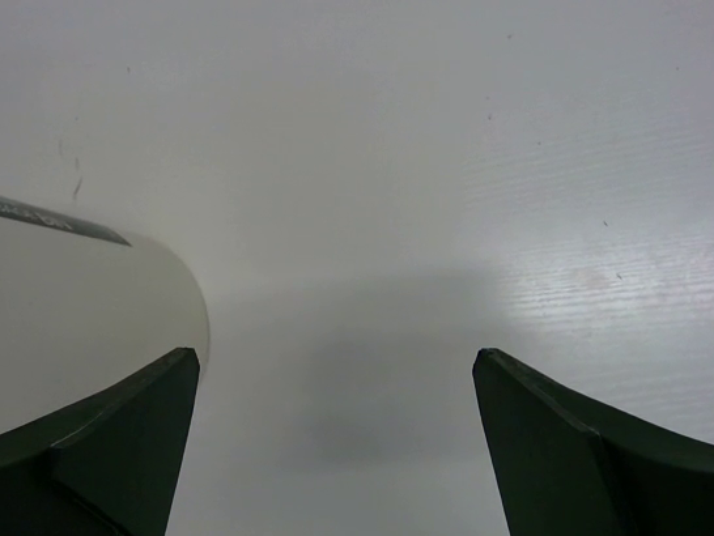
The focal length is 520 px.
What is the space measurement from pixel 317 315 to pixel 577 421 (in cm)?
26.7

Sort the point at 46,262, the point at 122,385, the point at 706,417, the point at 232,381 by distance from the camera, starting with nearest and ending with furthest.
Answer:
the point at 122,385, the point at 46,262, the point at 706,417, the point at 232,381

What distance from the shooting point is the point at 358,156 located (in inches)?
13.77

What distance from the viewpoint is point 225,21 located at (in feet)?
1.248

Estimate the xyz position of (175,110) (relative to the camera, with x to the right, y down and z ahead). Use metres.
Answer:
(-0.136, -0.118, 0.385)

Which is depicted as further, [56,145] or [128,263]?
[56,145]

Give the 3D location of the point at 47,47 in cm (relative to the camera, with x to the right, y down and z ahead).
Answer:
(-25.4, -18.1, 41.8)

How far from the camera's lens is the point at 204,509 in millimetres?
359

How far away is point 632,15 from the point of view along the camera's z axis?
31.6 cm

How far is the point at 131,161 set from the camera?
1.285 ft

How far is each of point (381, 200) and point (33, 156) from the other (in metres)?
0.294

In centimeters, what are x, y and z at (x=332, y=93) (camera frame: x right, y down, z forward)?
(-1.7, -12.0, 35.7)

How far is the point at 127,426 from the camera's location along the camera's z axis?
10.0cm

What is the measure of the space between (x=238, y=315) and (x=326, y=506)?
14.3cm

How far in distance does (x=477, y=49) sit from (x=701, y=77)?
13.0 cm

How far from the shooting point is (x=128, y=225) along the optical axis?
0.388 m

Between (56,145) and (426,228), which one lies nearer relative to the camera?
(426,228)

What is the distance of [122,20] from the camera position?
0.402 meters

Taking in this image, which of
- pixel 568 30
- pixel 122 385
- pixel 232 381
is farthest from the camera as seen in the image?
pixel 232 381

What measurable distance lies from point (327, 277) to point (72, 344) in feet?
0.537

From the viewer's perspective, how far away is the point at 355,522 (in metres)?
0.334

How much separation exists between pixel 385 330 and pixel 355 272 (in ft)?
0.141

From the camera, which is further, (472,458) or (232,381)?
(232,381)
